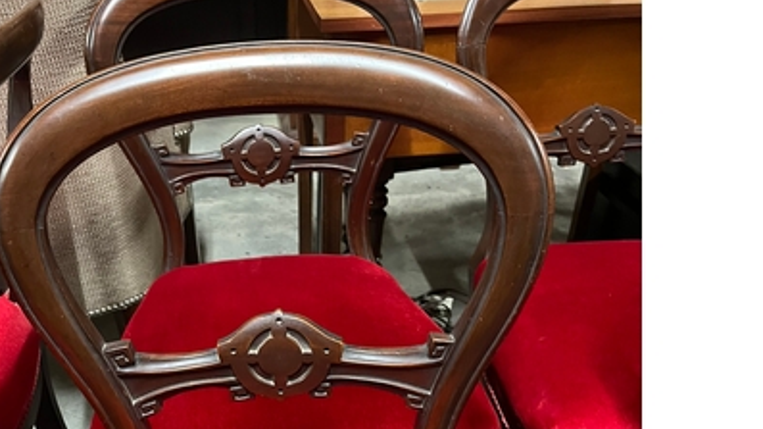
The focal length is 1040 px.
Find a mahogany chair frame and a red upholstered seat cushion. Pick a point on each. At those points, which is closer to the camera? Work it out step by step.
Mahogany chair frame: at (566, 149), depth ≈ 125.9 cm
Red upholstered seat cushion: at (287, 428), depth ≈ 103.6 cm
Compare the depths: 103.6 < 125.9
Closer to the camera: red upholstered seat cushion
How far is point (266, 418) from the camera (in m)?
1.045
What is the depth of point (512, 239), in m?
0.839
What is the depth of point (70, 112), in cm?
80.4
